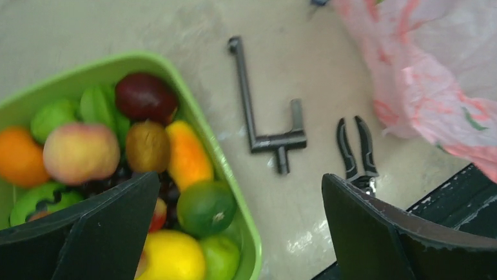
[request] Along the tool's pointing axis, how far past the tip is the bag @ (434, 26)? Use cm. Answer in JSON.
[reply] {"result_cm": 30.2}
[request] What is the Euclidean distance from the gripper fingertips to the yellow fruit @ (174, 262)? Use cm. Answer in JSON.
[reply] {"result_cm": 20.5}
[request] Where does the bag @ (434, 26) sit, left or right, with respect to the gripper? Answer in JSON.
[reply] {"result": "right"}
